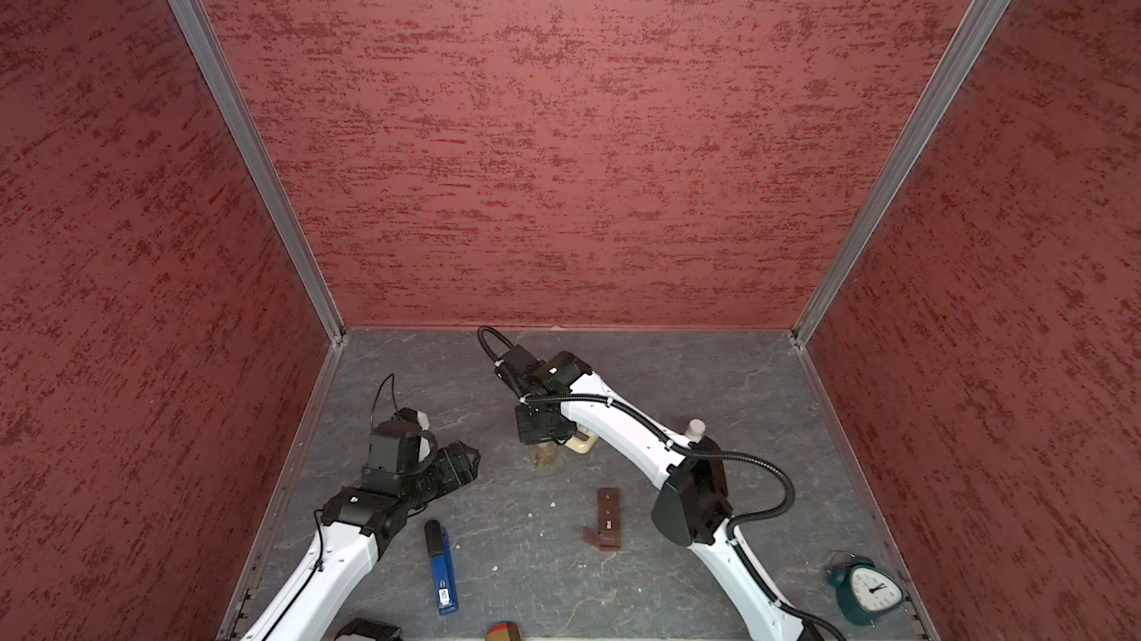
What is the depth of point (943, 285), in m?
0.83
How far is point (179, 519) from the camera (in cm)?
75.3
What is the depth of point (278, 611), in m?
0.46
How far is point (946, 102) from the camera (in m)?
0.82
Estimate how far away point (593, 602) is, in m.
0.83
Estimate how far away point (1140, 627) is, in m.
0.56
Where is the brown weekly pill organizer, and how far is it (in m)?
(607, 535), 0.892 m
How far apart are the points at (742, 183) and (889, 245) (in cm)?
31.7
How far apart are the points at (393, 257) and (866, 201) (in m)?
1.00
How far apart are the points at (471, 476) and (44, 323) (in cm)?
53.3
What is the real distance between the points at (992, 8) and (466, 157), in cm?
84.3
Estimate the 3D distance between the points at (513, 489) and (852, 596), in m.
0.61
